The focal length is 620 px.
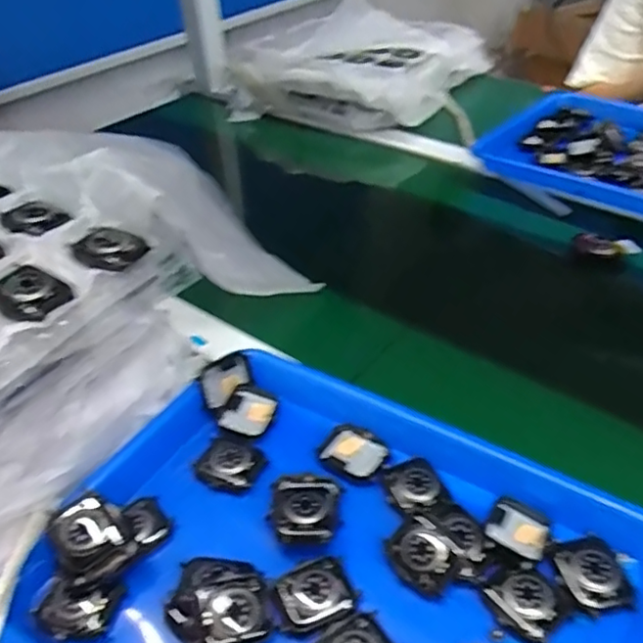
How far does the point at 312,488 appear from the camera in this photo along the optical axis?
393 millimetres

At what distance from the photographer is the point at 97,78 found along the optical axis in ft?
5.077

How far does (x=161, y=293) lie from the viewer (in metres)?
0.404

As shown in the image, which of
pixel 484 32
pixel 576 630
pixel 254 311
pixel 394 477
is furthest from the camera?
pixel 484 32

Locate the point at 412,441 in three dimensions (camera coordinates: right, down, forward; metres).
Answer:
(0.062, 0.082, 0.418)

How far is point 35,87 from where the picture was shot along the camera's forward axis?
1.390 m

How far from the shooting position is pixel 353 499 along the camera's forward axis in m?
0.393

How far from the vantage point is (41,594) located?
355 millimetres

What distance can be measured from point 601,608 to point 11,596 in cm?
32.3

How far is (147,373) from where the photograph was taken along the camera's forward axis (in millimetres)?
422

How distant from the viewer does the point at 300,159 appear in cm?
96.1

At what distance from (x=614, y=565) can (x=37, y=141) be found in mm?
513

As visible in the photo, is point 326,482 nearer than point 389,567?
No

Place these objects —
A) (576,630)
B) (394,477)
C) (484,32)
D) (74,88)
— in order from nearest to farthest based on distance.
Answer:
1. (576,630)
2. (394,477)
3. (74,88)
4. (484,32)

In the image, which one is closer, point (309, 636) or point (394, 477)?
point (309, 636)

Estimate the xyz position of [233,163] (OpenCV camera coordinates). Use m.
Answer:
(-0.142, -0.254, 1.009)

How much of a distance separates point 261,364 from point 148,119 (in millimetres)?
700

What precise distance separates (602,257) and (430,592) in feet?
1.291

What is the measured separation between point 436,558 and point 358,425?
0.114m

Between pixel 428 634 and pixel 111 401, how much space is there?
23.8 cm

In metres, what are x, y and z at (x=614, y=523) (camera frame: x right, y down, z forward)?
(0.180, 0.124, 0.371)

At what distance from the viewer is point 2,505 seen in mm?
351
